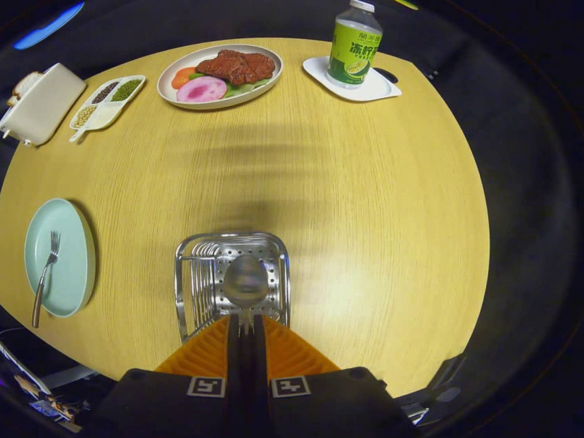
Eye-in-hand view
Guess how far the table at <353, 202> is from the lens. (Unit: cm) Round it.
25 centimetres
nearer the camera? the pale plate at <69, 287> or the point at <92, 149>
the pale plate at <69, 287>
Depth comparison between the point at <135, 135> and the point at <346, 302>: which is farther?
the point at <135, 135>
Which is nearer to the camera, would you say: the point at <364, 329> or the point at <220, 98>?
the point at <364, 329>
